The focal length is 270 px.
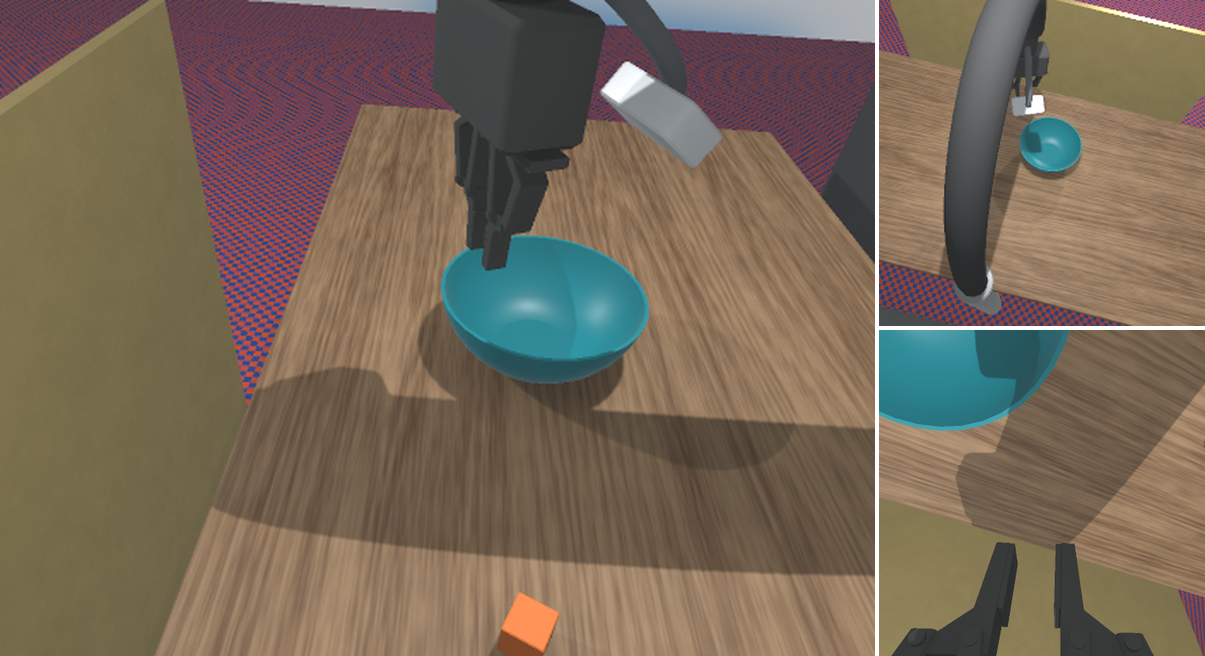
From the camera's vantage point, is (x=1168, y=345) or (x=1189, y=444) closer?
(x=1168, y=345)

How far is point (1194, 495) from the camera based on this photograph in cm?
29.0

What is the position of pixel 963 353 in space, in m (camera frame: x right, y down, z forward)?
(-0.059, -0.104, 0.207)

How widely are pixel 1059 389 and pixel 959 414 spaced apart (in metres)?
0.087

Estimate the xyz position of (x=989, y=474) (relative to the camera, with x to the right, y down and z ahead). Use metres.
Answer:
(-0.055, -0.019, 0.286)

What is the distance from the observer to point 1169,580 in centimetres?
38.6

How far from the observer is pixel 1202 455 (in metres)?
0.259

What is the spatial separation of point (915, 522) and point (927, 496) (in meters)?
0.378

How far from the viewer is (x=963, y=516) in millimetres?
324

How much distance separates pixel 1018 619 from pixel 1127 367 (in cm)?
51.8

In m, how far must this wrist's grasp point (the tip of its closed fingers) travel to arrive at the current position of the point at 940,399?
0.145

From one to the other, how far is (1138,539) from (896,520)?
1.743 feet

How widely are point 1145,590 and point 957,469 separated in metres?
0.693

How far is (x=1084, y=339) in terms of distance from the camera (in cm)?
20.4

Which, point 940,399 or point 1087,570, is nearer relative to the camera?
point 940,399

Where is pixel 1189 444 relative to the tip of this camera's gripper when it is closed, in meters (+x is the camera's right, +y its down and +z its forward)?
(0.142, -0.071, 0.141)

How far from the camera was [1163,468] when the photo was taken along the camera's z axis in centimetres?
27.1

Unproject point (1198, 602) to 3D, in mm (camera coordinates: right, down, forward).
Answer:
(1194, 832, 2029)

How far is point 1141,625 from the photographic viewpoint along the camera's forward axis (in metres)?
0.679

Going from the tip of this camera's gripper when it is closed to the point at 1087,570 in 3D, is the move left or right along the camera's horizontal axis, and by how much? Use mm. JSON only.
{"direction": "right", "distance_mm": 127}

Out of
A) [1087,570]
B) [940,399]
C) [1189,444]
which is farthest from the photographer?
[1087,570]

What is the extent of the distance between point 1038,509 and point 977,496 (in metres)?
0.070

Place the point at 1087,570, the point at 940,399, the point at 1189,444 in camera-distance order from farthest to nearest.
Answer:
the point at 1087,570 → the point at 1189,444 → the point at 940,399

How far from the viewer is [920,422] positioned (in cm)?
18.6

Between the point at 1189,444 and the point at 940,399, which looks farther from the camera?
the point at 1189,444

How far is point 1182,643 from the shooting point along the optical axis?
0.687m
